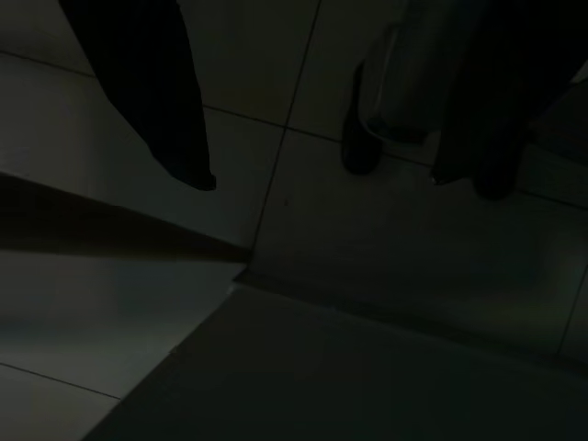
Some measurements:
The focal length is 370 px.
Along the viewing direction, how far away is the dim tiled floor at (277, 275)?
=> 66.0 cm.
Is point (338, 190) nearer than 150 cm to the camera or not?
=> Yes.
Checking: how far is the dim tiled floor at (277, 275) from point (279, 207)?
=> 12.3 cm.
